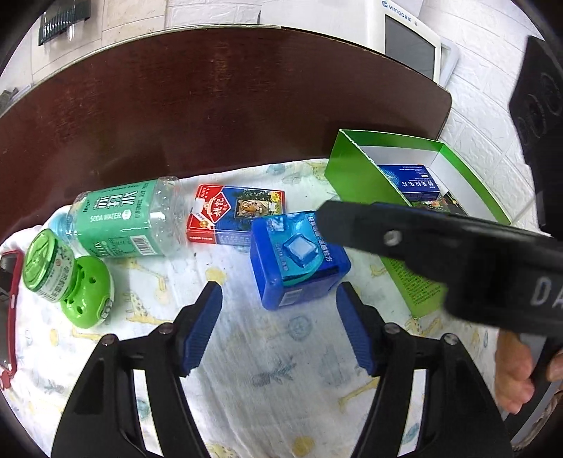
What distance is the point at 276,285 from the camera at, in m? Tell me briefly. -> In camera coordinates, the point at 276,285 has a depth of 0.120 m.
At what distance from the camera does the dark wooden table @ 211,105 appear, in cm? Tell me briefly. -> The depth of the dark wooden table @ 211,105 is 15.7 cm.
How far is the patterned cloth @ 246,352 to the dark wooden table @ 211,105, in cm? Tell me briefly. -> The patterned cloth @ 246,352 and the dark wooden table @ 211,105 sit about 20.1 cm from each other.
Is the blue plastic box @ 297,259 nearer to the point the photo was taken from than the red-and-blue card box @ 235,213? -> Yes
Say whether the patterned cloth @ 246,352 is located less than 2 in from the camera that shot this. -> No
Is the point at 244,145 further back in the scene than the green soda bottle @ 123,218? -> Yes
